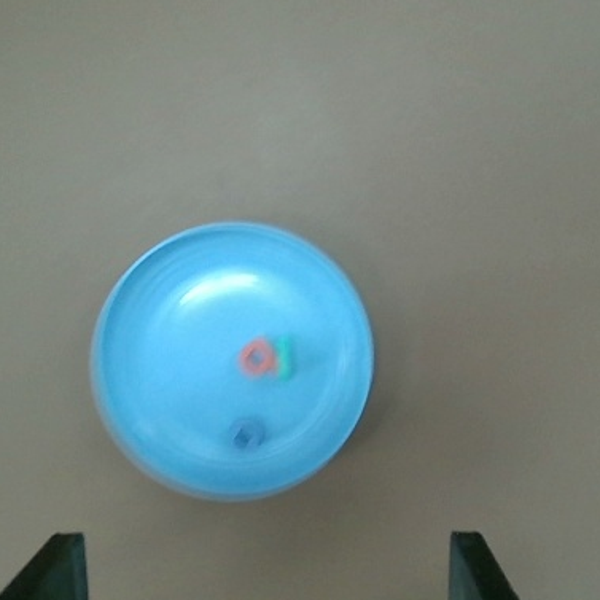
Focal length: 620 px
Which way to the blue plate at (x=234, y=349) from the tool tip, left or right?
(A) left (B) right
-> (A)
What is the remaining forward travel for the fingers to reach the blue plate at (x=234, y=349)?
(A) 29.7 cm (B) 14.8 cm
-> (A)
